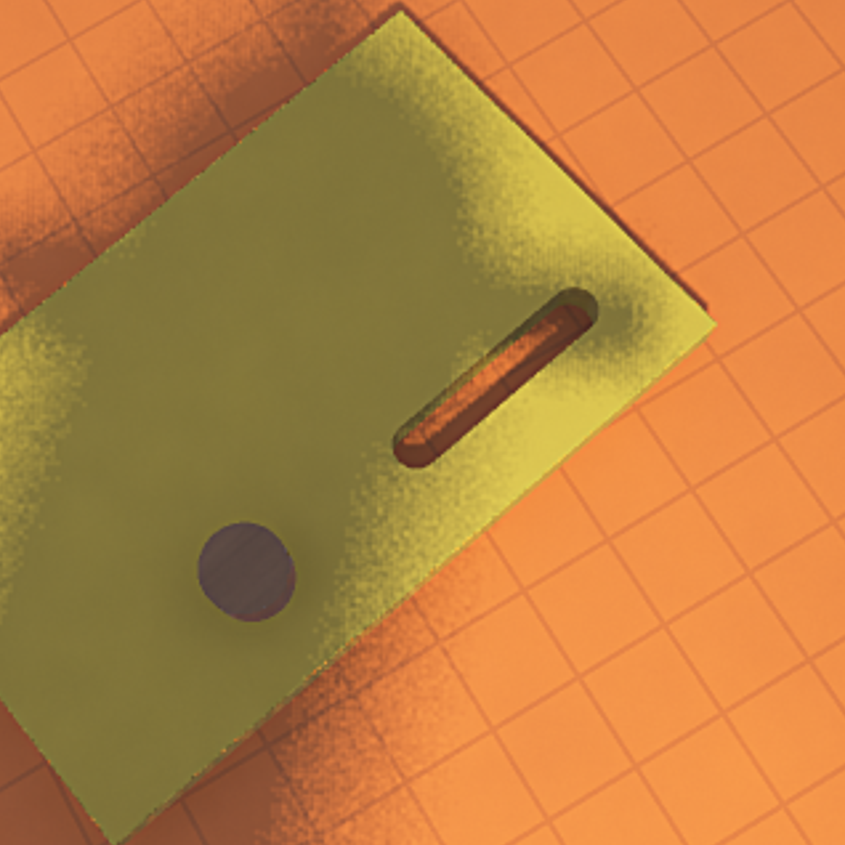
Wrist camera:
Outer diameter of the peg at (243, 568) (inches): 1
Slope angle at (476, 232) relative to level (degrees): 0
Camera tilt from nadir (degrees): 14
